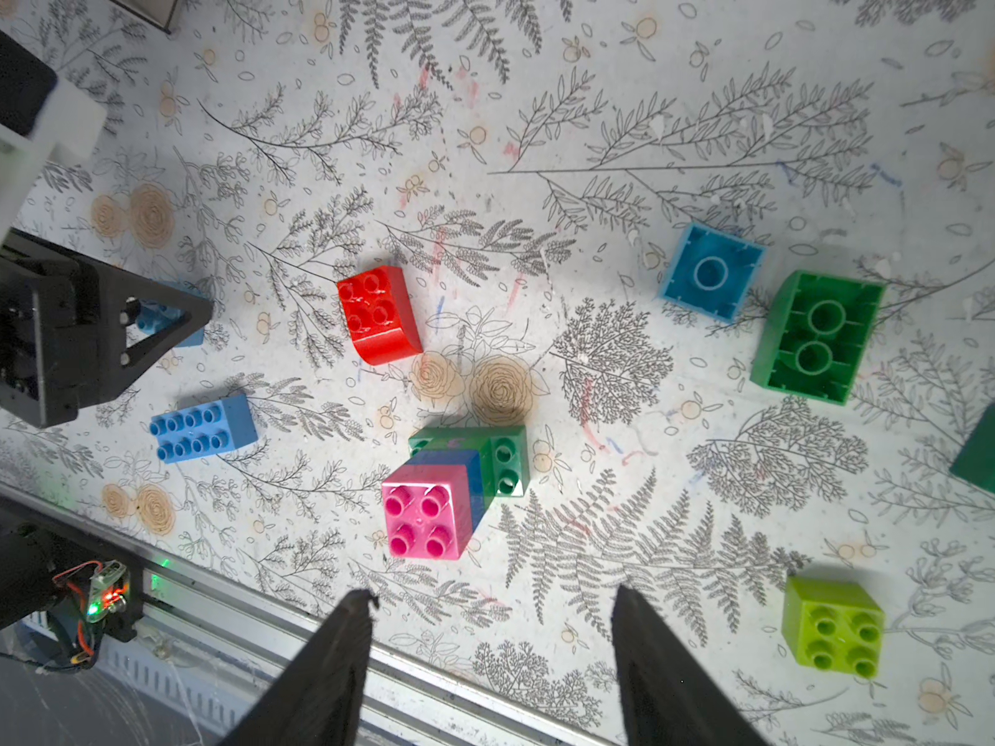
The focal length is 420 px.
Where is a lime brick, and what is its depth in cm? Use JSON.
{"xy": [831, 629], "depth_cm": 18.9}
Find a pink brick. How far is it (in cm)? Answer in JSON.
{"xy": [424, 491], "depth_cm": 17.0}
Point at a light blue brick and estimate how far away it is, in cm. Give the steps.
Pixel: (200, 431)
Endpoints: (158, 442), (251, 418)
Span in pixels = sqrt((251 - 158)**2 + (442 - 418)**2) = 96 px
Real span ~ 6.8 cm
Distance from the camera = focal length * real span / span in pixels = 420 * 6.8 / 96 = 29.8 cm
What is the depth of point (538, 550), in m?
0.244
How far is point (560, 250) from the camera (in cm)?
21.6
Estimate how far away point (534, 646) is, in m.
0.254
